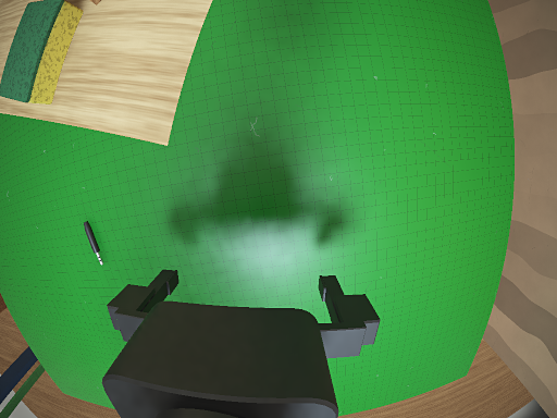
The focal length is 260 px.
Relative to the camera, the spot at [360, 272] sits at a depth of 22.0 cm.
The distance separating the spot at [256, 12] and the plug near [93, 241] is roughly 25.0 cm.
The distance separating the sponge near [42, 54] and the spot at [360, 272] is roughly 35.7 cm.
